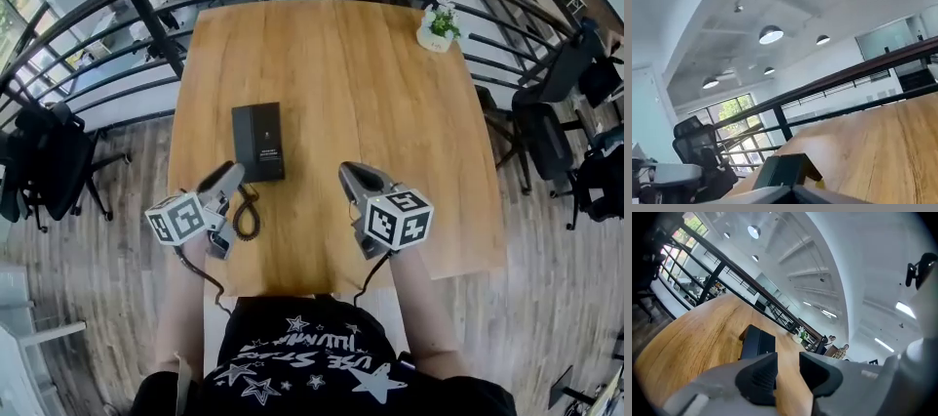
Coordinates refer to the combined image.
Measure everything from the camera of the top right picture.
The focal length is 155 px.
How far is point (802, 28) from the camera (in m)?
5.59
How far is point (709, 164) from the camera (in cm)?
155.5
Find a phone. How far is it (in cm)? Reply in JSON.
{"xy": [785, 170], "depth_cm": 33.4}
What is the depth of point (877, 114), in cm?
64.6
